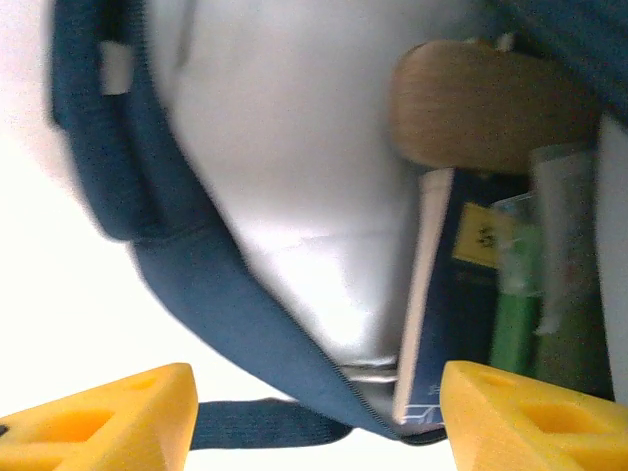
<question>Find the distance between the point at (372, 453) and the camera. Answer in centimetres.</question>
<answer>26.6</answer>
